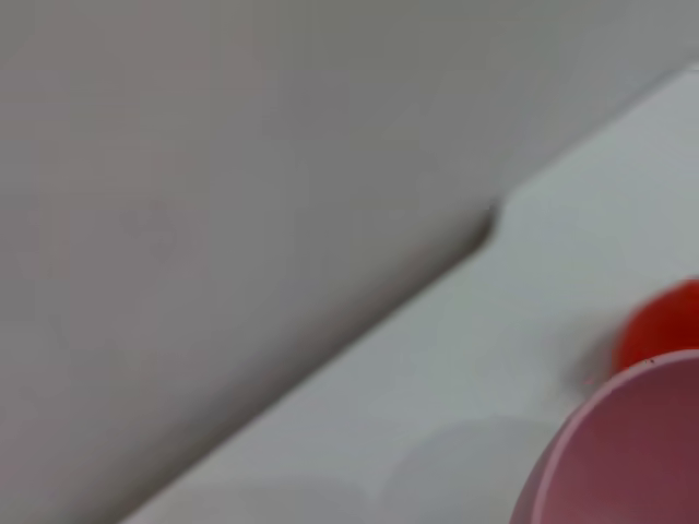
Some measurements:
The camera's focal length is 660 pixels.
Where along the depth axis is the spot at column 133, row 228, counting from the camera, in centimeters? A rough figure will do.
Around 27 cm
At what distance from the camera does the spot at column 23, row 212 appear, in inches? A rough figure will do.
Around 9 in
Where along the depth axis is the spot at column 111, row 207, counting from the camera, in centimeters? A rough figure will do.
Around 25 cm
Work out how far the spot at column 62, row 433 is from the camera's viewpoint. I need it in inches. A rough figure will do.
Around 12 in
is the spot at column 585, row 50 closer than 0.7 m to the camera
Yes
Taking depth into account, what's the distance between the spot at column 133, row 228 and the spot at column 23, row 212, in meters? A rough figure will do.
Around 0.05 m
